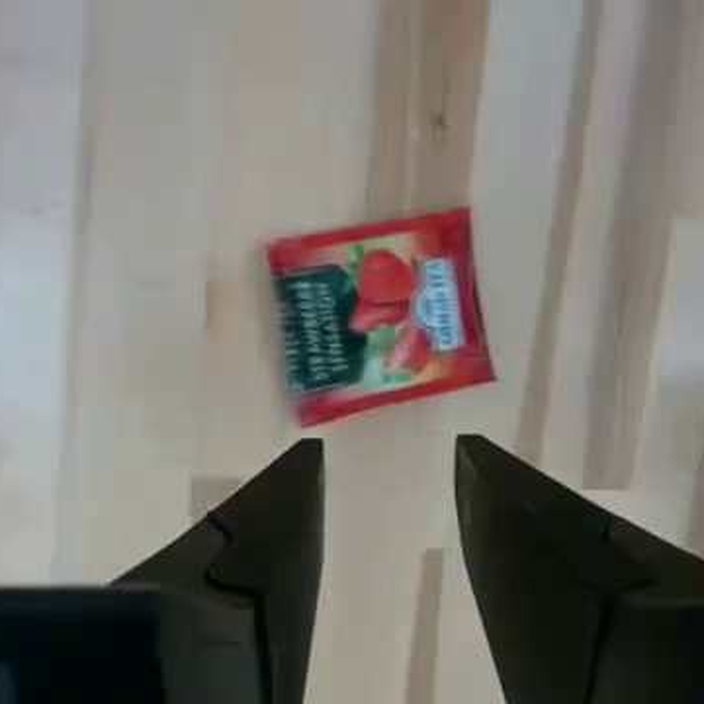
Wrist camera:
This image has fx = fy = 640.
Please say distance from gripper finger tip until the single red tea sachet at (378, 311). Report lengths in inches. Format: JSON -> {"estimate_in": 4.6}
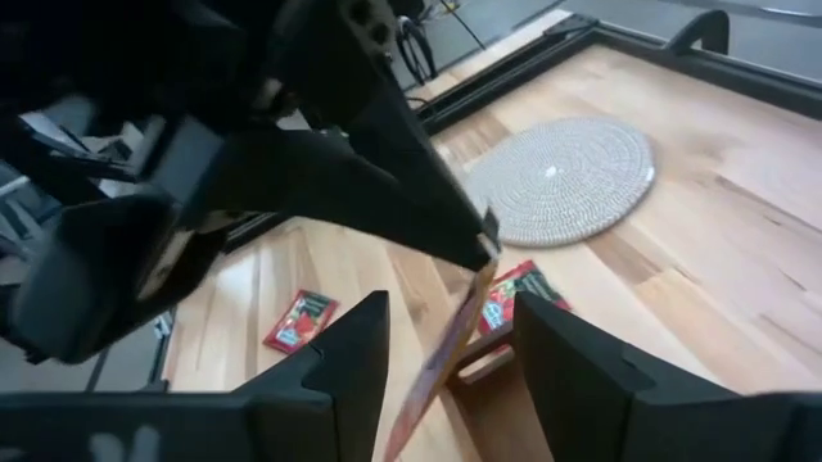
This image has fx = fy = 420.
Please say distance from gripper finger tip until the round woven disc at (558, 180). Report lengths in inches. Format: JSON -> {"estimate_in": 14.3}
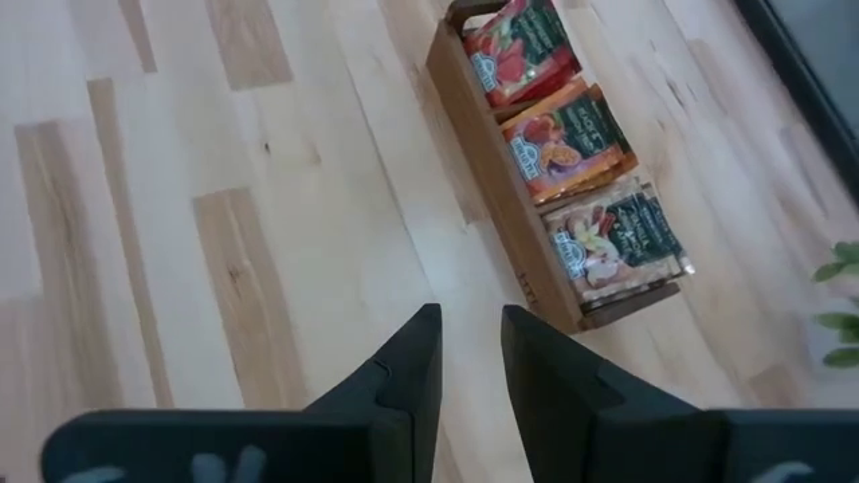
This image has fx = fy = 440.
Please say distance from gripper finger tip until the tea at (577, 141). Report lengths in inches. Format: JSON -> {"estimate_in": 8.7}
